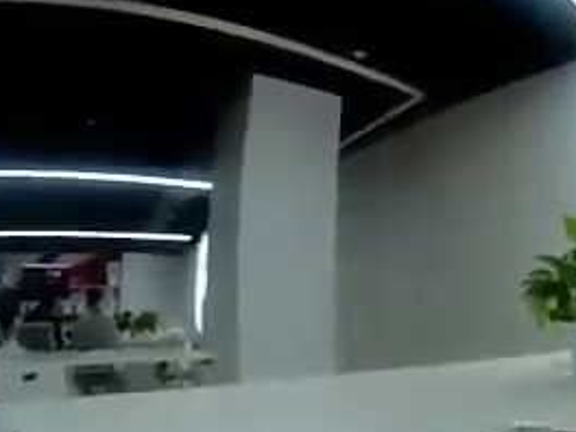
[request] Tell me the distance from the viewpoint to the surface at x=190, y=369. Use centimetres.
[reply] From where the picture was taken, the surface at x=190, y=369 is about 306 centimeters away.
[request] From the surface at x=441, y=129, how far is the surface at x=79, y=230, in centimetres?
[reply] The distance from the surface at x=441, y=129 to the surface at x=79, y=230 is 400 centimeters.
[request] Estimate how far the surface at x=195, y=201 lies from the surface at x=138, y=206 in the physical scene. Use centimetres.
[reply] The surface at x=195, y=201 lies at a distance from the surface at x=138, y=206 of about 70 centimeters.
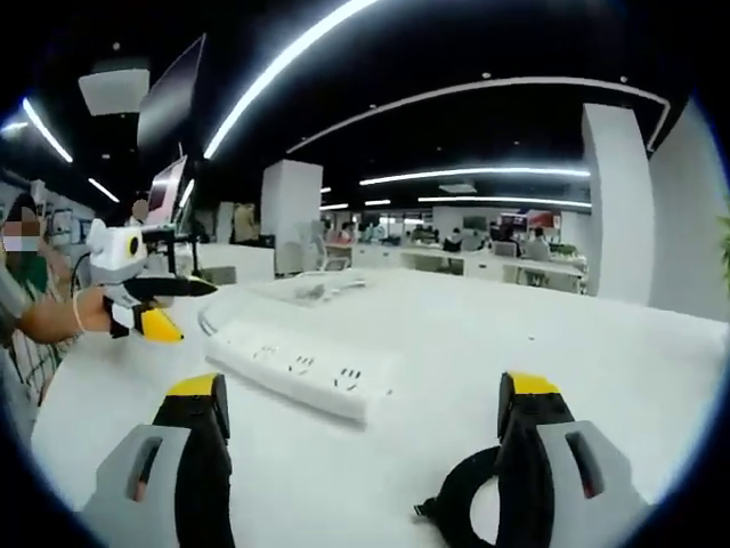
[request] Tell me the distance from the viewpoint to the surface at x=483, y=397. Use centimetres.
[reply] From where the picture was taken, the surface at x=483, y=397 is about 18 centimeters away.
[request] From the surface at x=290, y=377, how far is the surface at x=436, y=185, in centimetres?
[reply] The distance from the surface at x=290, y=377 to the surface at x=436, y=185 is 531 centimeters.
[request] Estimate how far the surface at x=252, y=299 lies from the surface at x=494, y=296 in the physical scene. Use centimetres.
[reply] The surface at x=252, y=299 lies at a distance from the surface at x=494, y=296 of about 63 centimeters.
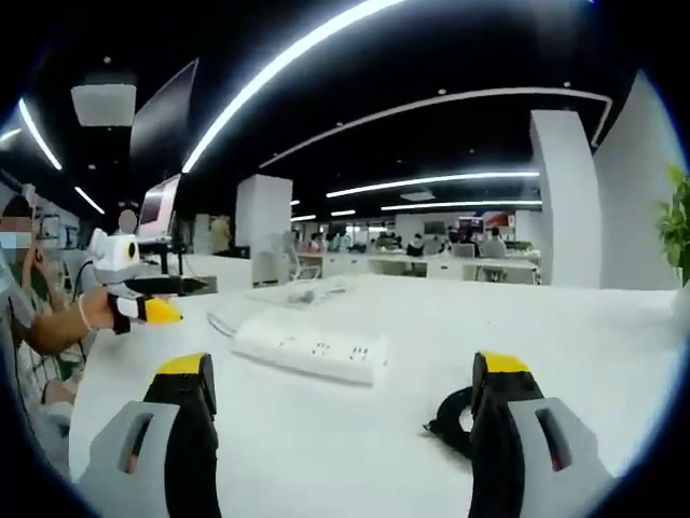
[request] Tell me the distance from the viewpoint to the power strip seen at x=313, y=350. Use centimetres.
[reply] From where the picture was taken, the power strip seen at x=313, y=350 is about 26 centimeters away.
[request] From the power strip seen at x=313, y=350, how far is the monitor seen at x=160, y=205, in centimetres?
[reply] The distance from the power strip seen at x=313, y=350 to the monitor seen at x=160, y=205 is 89 centimeters.
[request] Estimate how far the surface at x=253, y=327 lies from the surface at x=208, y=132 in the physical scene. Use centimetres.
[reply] The surface at x=253, y=327 lies at a distance from the surface at x=208, y=132 of about 358 centimeters.
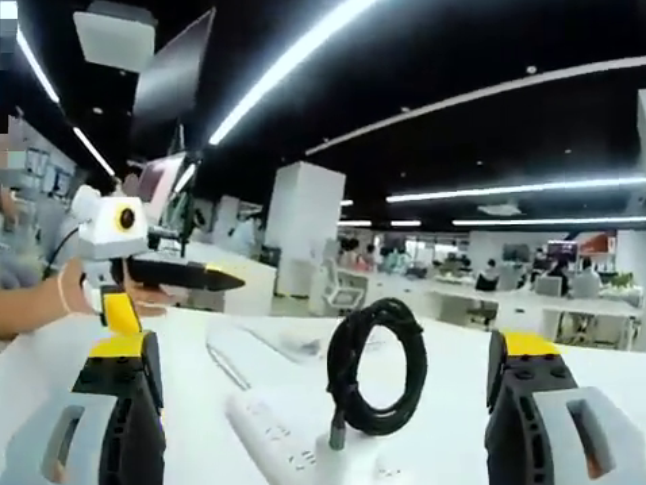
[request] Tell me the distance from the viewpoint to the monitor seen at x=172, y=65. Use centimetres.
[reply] From where the picture was taken, the monitor seen at x=172, y=65 is about 75 centimeters away.
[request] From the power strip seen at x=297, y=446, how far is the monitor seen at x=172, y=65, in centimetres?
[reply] The distance from the power strip seen at x=297, y=446 to the monitor seen at x=172, y=65 is 108 centimeters.
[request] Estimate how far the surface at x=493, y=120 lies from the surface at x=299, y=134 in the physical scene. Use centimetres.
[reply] The surface at x=493, y=120 lies at a distance from the surface at x=299, y=134 of about 293 centimeters.
